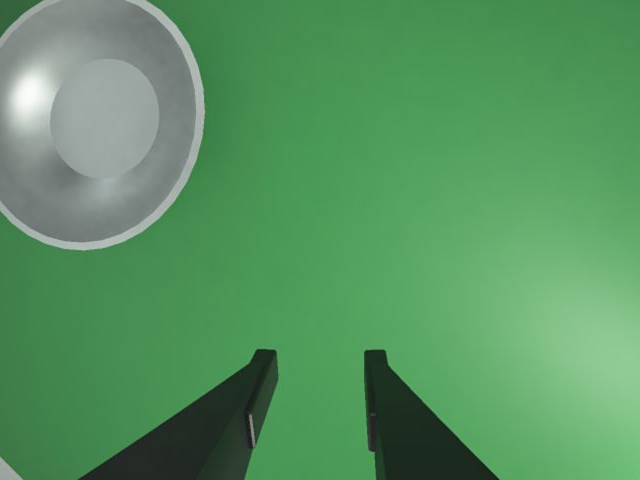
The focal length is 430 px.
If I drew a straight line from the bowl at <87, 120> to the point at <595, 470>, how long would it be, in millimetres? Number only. 464
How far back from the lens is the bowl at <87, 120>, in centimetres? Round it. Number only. 16
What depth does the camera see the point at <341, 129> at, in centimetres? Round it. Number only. 19
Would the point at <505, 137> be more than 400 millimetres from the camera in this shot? No
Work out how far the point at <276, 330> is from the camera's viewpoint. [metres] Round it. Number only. 0.21
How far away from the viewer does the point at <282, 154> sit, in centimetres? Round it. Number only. 19
